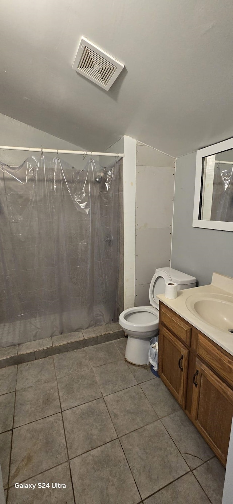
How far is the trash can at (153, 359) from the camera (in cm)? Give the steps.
Edge pixels: (155, 336), (155, 376)
True span ≈ 32.9 cm
Span in pixels = 376 − 336 = 40 px
Focal length ≈ 210 px
Depth = focal length × true span / span in pixels = 210 × 32.9 / 40 = 172.7 cm
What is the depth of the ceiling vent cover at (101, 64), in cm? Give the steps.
Edge pixels: (76, 51), (116, 79)
True span ≈ 27.2 cm
Span in pixels = √((116 − 76)² + (79 − 51)²) = 49 px
Depth = focal length × true span / span in pixels = 210 × 27.2 / 49 = 116.6 cm
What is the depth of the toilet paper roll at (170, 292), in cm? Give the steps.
Edge pixels: (170, 282), (170, 299)
True span ≈ 12.0 cm
Span in pixels = 299 − 282 = 17 px
Depth = focal length × true span / span in pixels = 210 × 12.0 / 17 = 148.2 cm
